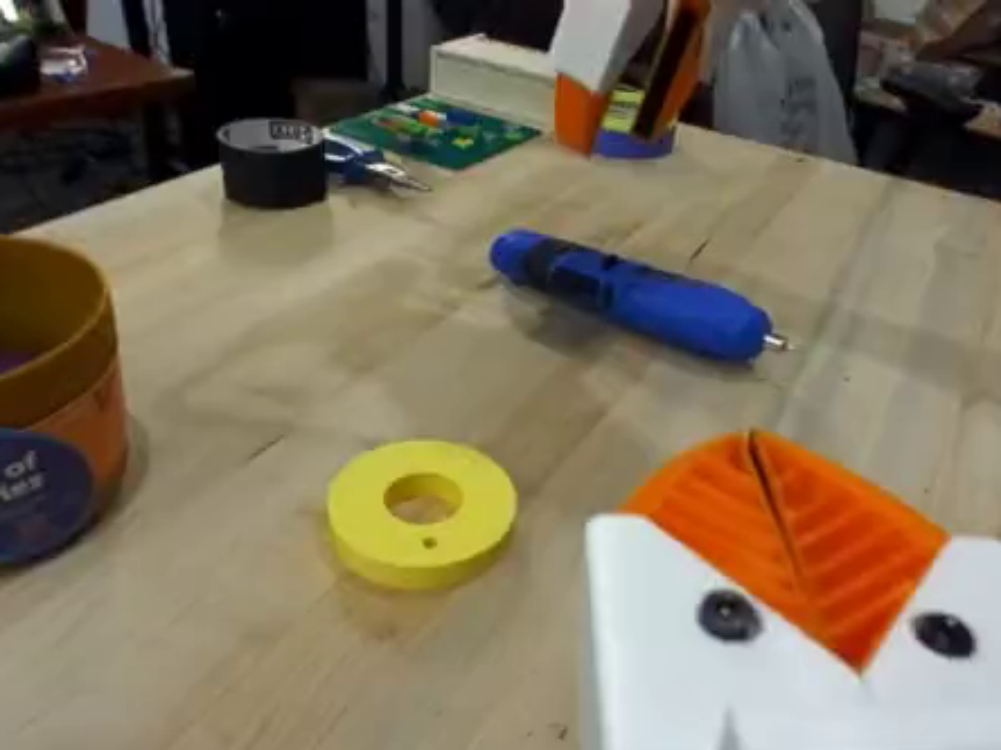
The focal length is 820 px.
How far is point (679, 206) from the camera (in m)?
0.77
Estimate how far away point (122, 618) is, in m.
0.34
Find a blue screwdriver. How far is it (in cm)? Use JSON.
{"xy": [693, 314], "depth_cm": 52.7}
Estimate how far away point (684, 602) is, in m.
0.11
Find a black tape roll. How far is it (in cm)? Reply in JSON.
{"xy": [271, 147], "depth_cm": 66.4}
